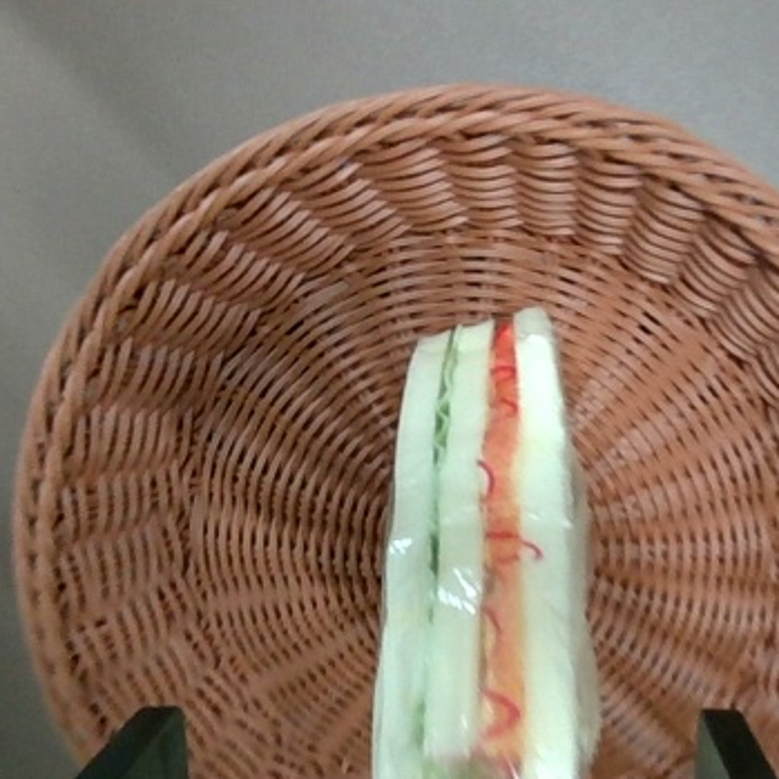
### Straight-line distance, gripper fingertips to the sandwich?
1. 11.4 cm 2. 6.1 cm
2. 6.1 cm

